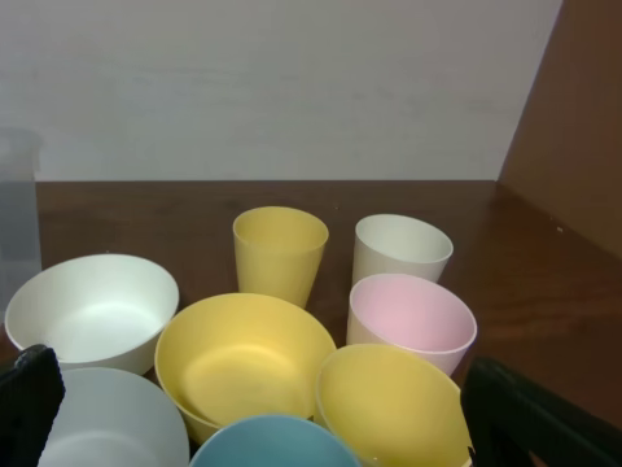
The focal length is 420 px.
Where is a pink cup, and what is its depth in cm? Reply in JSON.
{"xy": [410, 315], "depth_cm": 30.6}
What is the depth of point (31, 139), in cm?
34.4
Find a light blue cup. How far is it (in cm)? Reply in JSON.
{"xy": [268, 440], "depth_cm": 19.4}
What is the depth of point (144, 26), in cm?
51.5
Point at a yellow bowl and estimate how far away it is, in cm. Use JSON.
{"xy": [242, 349], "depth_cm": 33.3}
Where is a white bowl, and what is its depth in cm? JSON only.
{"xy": [93, 309], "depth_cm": 35.6}
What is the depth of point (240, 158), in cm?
62.0
